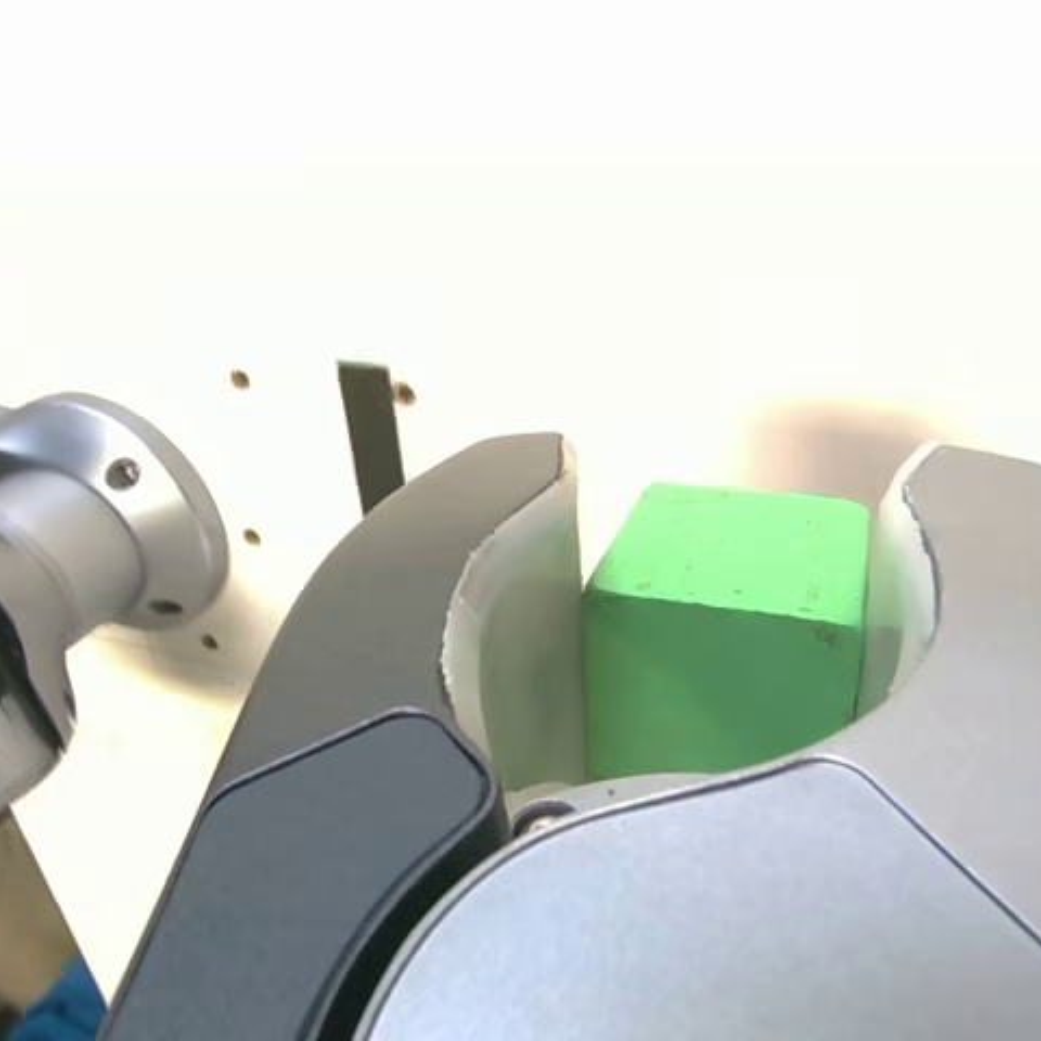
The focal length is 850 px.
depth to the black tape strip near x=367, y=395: 286 millimetres
